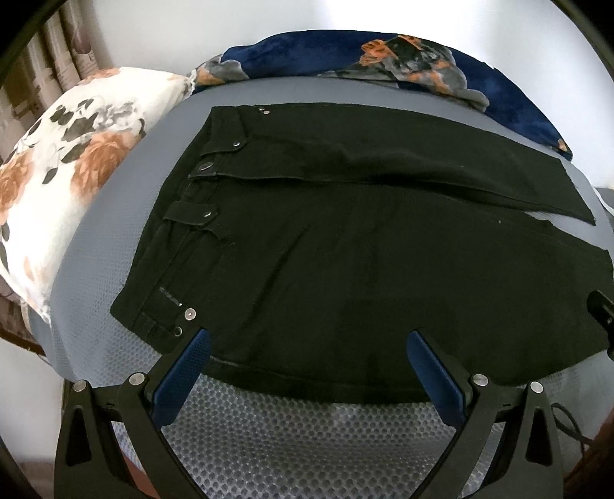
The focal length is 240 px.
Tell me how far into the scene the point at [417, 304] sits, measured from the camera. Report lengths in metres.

0.172m

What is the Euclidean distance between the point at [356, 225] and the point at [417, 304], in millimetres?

87mm

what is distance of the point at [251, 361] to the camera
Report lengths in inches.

6.2in

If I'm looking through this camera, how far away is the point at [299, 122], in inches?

11.5in

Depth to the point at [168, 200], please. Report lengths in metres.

0.236m

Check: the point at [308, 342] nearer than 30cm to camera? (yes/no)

yes

